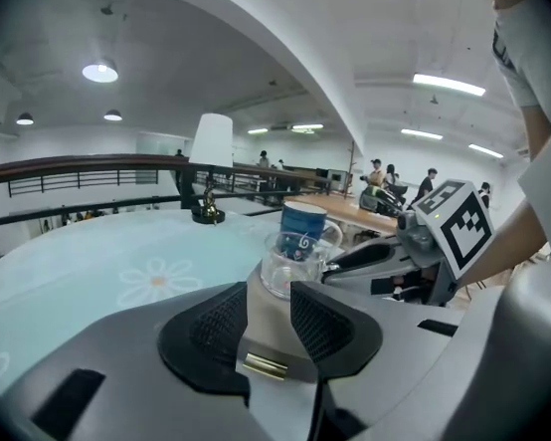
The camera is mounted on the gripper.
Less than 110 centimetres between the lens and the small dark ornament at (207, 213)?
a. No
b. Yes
b
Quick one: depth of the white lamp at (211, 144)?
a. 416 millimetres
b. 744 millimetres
a
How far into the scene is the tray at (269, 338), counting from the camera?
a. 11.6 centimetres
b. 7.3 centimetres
a
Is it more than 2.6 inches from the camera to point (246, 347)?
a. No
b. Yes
b
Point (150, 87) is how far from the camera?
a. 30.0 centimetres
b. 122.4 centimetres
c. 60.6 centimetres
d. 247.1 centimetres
d
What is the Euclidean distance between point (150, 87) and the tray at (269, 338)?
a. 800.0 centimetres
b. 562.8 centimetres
b
